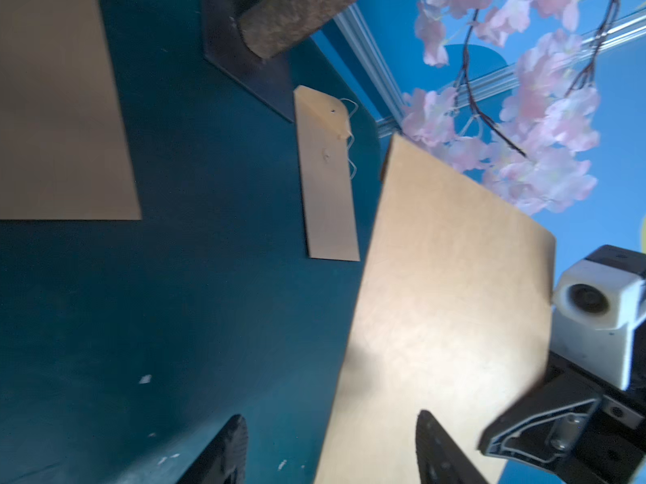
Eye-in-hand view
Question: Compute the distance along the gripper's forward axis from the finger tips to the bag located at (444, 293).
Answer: 4.3 centimetres

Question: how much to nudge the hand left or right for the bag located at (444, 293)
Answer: right 5.2 centimetres

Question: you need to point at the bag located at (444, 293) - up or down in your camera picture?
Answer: up

